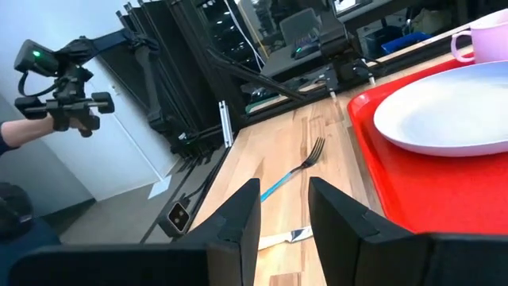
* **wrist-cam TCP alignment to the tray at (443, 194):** Right by 20.8 cm, then down by 10.7 cm.
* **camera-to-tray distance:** 30.2 cm.
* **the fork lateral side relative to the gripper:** Right.
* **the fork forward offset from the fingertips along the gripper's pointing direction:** 35.6 cm.
